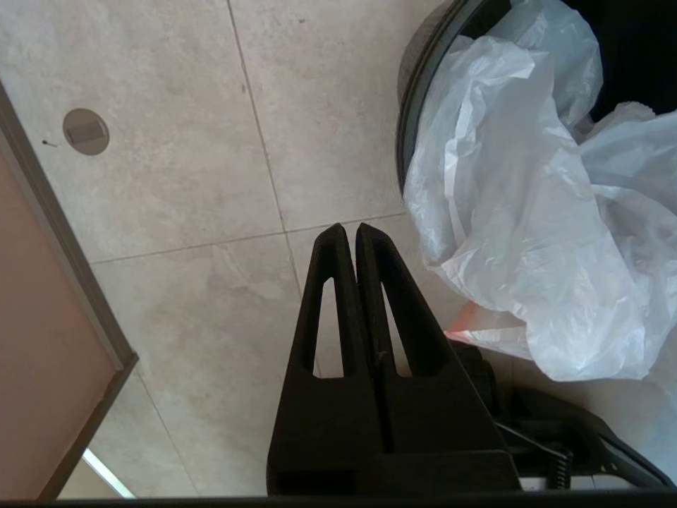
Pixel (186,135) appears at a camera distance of 59.2 cm.
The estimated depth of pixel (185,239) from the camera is 65.9 cm.
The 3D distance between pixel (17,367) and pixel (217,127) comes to 37.2 cm.
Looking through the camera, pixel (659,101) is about 44.3 cm away.
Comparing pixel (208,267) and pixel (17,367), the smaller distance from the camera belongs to pixel (17,367).
